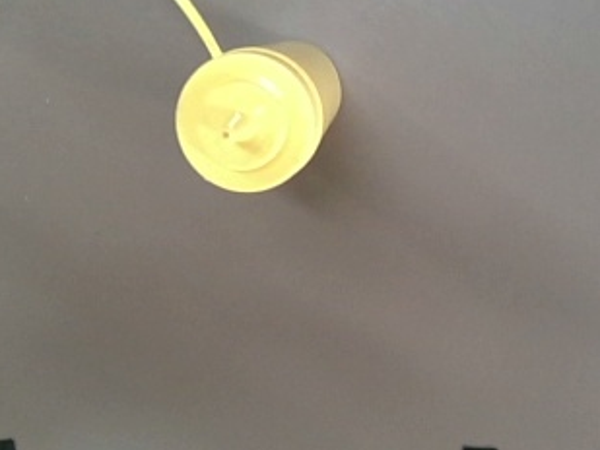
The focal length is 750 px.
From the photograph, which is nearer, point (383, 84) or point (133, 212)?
point (383, 84)

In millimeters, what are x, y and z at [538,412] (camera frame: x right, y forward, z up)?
(164, 522, -128)

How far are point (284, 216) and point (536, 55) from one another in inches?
7.48

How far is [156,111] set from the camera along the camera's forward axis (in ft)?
1.617

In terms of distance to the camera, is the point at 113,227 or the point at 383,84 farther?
the point at 113,227

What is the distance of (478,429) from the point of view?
530mm

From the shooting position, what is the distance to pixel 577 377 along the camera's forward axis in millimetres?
512

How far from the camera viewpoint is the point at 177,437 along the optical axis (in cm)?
55.9

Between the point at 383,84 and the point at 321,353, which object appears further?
the point at 321,353

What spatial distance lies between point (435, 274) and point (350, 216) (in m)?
0.069

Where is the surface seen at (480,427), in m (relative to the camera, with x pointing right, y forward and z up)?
(0.126, 0.530, -0.141)

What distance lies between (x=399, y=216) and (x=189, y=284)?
0.152 metres

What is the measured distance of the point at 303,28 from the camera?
0.467m

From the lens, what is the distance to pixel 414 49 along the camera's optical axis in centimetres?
46.4

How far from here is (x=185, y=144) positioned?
326 mm

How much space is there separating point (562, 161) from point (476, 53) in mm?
88

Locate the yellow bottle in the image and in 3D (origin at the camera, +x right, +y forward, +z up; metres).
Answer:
(253, 117), at (-0.019, 0.311, 0.045)

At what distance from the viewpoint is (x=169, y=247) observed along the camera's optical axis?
20.40 inches
